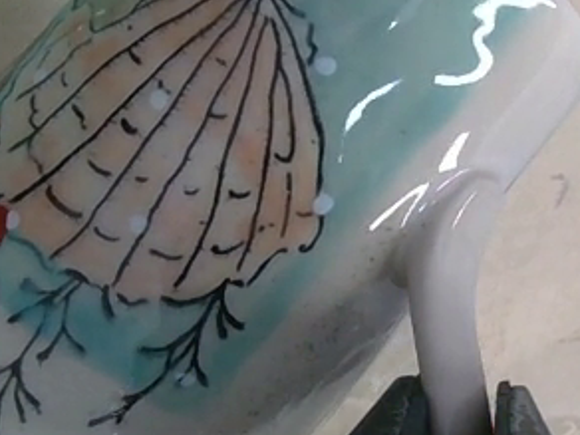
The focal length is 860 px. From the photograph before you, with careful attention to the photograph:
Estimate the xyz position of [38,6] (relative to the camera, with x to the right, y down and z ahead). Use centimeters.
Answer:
(-6.3, -5.5, 24.7)

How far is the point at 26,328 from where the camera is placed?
0.137 metres

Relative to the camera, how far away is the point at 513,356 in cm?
44.3

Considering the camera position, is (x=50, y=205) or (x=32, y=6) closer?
(x=50, y=205)

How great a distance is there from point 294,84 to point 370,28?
1.3cm

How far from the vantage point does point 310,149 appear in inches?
5.01

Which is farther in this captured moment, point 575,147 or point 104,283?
point 575,147

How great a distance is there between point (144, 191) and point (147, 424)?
0.035 m

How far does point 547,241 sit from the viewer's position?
16.32 inches

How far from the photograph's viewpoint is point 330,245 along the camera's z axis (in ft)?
0.423

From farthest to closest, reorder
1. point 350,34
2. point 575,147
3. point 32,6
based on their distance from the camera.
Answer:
1. point 575,147
2. point 32,6
3. point 350,34

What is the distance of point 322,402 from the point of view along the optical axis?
0.143 m

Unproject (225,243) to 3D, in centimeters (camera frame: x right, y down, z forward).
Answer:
(-0.9, 0.4, 13.0)

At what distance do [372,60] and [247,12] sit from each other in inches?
0.76

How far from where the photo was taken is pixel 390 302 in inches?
5.40

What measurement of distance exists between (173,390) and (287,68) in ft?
0.166

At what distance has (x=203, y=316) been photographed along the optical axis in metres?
0.132
